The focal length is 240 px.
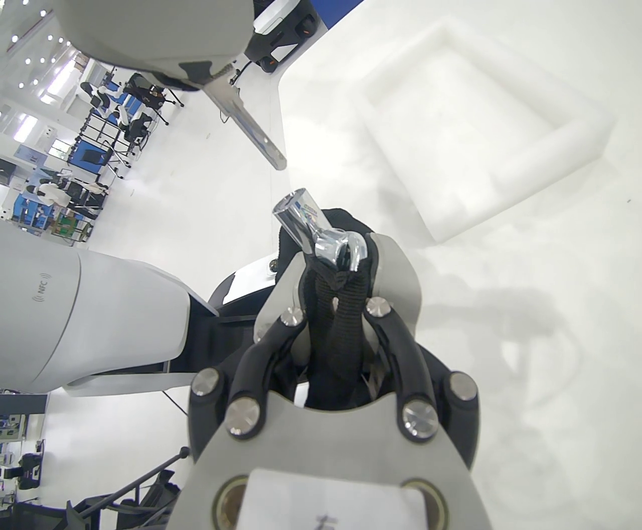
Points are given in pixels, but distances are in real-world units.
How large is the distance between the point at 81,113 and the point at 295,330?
20.930 feet

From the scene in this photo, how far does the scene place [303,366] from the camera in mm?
91

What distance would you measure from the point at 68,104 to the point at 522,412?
21.671ft

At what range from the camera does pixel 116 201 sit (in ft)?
13.012

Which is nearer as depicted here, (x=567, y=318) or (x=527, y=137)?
(x=567, y=318)

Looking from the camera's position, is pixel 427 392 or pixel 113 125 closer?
pixel 427 392

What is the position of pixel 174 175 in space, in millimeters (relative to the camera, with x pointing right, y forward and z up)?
(-1745, 2766, 931)

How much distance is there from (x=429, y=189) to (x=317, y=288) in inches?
6.89

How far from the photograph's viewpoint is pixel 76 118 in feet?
12.985

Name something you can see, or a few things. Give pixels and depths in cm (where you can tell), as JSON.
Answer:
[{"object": "lock", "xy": [306, 221], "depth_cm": 10.1}, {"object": "key", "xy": [246, 125]}]

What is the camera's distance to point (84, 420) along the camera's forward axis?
85.80 inches

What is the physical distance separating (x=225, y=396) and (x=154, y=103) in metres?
4.948

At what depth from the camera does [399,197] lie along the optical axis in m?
0.288

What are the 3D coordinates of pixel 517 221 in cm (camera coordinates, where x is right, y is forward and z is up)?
(17.5, 21.2, 3.0)

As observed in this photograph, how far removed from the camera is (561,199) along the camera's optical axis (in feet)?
0.646

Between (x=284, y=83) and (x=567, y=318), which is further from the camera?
(x=284, y=83)

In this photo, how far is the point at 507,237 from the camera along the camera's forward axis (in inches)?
8.38

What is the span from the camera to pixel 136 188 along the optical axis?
137.63 inches
